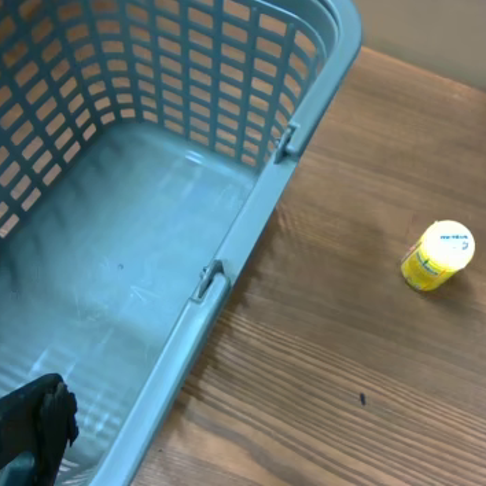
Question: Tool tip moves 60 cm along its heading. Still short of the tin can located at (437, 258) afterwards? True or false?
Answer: False

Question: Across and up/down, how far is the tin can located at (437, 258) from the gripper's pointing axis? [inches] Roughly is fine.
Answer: Right 6 in and down 6 in

